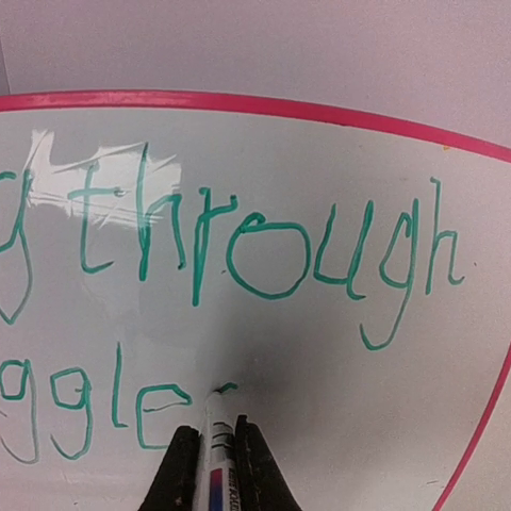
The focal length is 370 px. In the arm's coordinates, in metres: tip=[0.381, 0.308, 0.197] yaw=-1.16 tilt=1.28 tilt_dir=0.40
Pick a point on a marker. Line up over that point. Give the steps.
Marker: pixel (216, 494)
Spot straight below the gripper: (223, 439)
Offset right in the picture ≈ -0.003 m
Offset up in the picture ≈ -0.020 m
Picture right, in the arm's axes = (cos(yaw), sin(yaw)) = (cos(-1.16), sin(-1.16)) = (0.399, -0.917)
Picture up, in the arm's axes = (-sin(yaw), cos(yaw)) = (0.917, 0.399)
Move = offset right × picture right + offset up × picture up = -0.003 × (0.399, -0.917) + (-0.020) × (0.917, 0.399) = (-0.020, -0.005) m
New position = tip + move = (0.381, 0.308) + (-0.020, -0.005) = (0.361, 0.303) m
Length of the move = √((-0.020)² + (-0.005)²) = 0.021 m
Lined up already (within 0.02 m)? 0.021 ≥ 0.02, so no
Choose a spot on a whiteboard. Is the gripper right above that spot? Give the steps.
Whiteboard: pixel (105, 256)
Spot straight below the gripper: (223, 439)
Offset right in the picture ≈ -0.041 m
Offset up in the picture ≈ 0.058 m
Picture right, in the arm's axes = (cos(yaw), sin(yaw)) = (cos(-1.16), sin(-1.16)) = (0.399, -0.917)
Picture up, in the arm's axes = (-sin(yaw), cos(yaw)) = (0.917, 0.399)
Move = offset right × picture right + offset up × picture up = -0.041 × (0.399, -0.917) + 0.058 × (0.917, 0.399) = (0.037, 0.061) m
New position = tip + move = (0.381, 0.308) + (0.037, 0.061) = (0.418, 0.369) m
Length of the move = √(0.037² + 0.061²) = 0.071 m
Lined up (within 0.02 m)? 0.071 ≥ 0.02, so no
